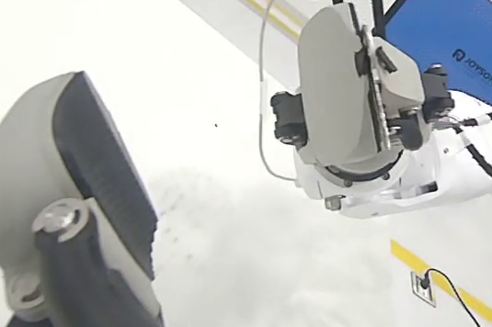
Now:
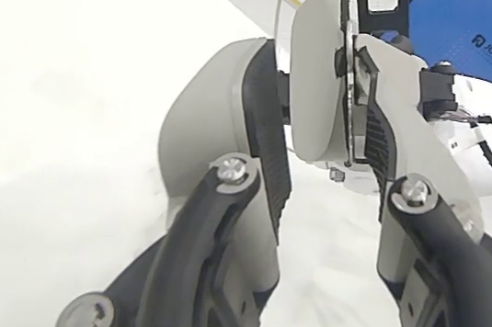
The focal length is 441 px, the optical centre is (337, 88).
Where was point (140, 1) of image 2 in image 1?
[115, 24]
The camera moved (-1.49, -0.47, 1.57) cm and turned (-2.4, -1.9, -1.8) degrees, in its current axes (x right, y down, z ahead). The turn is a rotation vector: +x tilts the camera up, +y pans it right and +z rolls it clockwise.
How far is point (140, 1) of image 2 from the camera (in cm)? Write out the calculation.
In image 1: (115, 24)
Lens distortion: small
With the camera's turn undone = (115, 24) rotated by (2.4, 1.9, 1.8) degrees = (134, 0)
Parallax in x = 134 - 140 = -6 px, too small to triangulate
Estimated depth ≈ 50.4 cm
